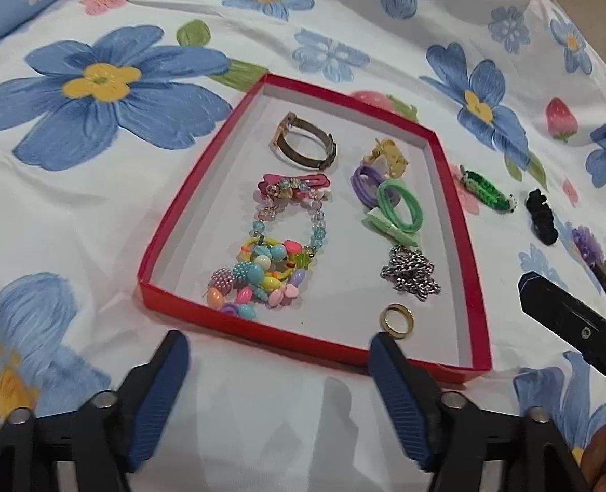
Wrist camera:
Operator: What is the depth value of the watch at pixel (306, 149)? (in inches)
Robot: Estimated at 11.4 in.
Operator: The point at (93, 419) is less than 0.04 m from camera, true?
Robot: No
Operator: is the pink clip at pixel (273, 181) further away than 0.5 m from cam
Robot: No
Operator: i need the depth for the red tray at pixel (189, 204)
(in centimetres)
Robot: It's about 19.8 cm away.
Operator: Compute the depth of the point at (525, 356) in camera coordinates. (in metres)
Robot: The camera is 0.215 m from the point at (525, 356).
